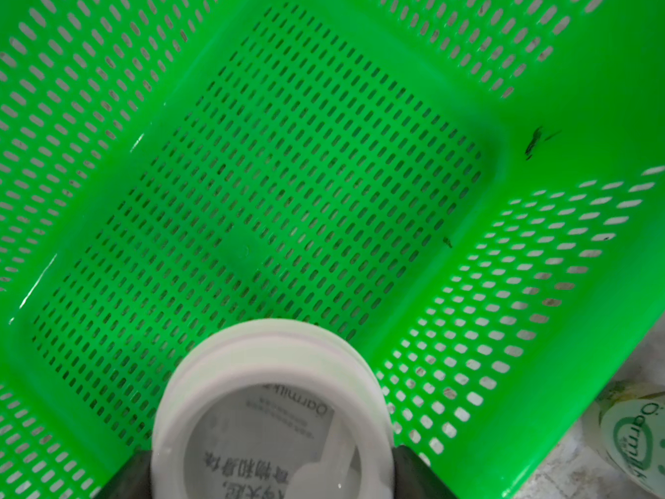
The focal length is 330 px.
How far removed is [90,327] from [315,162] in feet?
0.566

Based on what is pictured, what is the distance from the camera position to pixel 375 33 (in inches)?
8.56

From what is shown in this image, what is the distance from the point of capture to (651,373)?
221mm

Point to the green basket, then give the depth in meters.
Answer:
(604, 86), 0.168 meters

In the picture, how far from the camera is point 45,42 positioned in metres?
0.136

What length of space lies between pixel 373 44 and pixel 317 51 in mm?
34

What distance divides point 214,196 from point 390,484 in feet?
0.562

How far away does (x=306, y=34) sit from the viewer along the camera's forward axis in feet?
0.715

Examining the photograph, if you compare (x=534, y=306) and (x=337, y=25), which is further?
(x=337, y=25)

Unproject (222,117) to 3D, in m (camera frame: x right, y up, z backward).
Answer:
(-0.072, 0.079, -0.209)

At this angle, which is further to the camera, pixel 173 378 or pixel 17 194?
pixel 17 194

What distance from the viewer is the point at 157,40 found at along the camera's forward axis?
0.182m

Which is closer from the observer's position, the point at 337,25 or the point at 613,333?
the point at 613,333

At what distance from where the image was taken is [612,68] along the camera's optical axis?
16.4 centimetres

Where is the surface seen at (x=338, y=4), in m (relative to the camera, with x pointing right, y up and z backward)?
(0.001, 0.137, -0.215)

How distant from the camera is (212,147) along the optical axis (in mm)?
205

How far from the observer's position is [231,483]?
7.8 cm

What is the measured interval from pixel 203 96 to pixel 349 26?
0.323ft
